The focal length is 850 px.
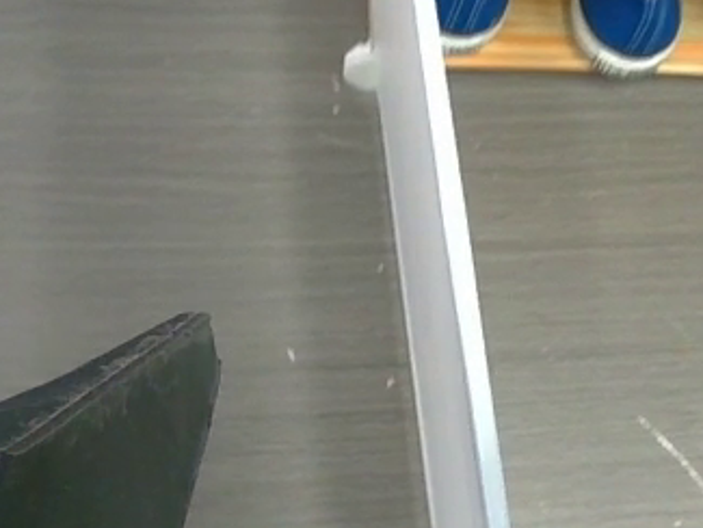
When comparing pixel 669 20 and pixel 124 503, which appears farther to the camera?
pixel 669 20

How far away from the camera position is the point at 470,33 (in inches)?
18.82

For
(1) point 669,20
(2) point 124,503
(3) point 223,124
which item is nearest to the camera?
(2) point 124,503

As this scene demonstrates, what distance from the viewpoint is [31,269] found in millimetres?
496

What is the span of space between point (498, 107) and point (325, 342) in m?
0.177

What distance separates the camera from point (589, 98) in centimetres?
51.1

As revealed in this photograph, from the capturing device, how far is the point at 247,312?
0.486m

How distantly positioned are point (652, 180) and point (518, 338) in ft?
0.426

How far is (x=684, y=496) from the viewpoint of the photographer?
0.451 metres

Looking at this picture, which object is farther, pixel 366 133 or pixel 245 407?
pixel 366 133

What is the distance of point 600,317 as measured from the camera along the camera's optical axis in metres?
0.477

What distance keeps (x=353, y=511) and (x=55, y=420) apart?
376 millimetres

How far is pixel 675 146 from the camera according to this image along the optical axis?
0.502 m

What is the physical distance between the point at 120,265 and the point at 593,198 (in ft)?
0.902

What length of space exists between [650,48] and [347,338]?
23.8 centimetres

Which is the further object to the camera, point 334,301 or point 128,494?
point 334,301

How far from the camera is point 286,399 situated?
473 millimetres

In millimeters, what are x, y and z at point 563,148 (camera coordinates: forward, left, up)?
(504, -129, 71)

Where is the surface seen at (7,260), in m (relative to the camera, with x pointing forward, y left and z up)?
(0.498, 0.187, 0.002)

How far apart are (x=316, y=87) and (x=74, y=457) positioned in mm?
438

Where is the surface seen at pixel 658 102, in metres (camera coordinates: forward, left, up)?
(0.510, -0.192, 0.101)

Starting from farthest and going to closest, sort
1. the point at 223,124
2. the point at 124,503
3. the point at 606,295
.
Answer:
1. the point at 223,124
2. the point at 606,295
3. the point at 124,503

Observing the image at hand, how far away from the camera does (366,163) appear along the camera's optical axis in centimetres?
50.5
